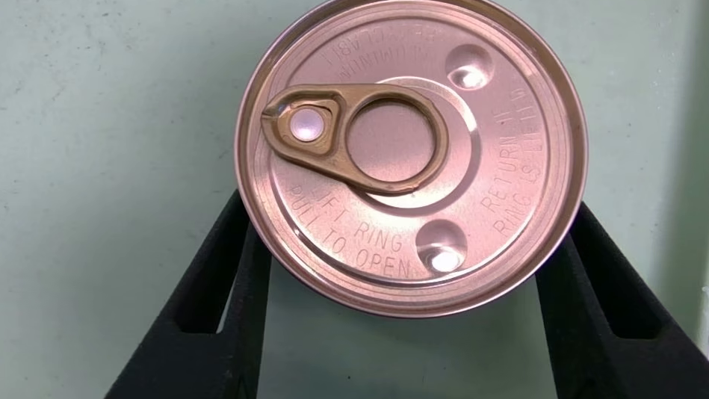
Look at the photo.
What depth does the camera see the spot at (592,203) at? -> 4.9 in.
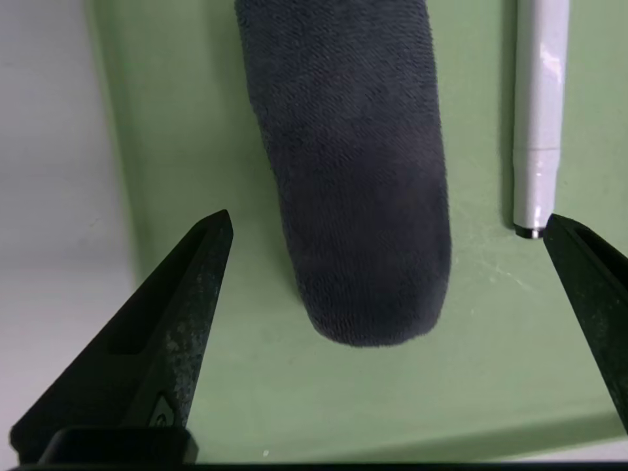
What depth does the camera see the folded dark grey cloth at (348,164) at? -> 4.8 in.
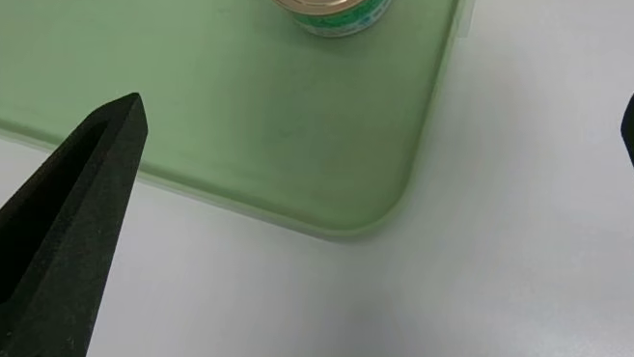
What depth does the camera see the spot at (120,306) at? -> 12.6 in.
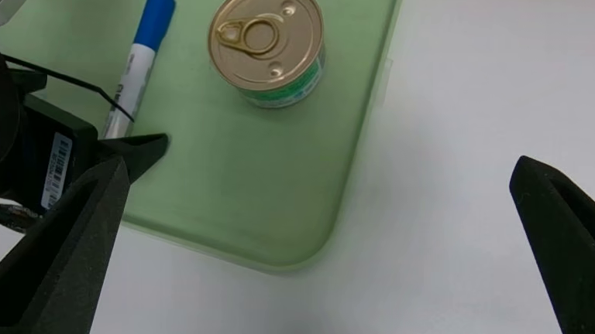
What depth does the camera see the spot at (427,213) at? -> 11.2 in.
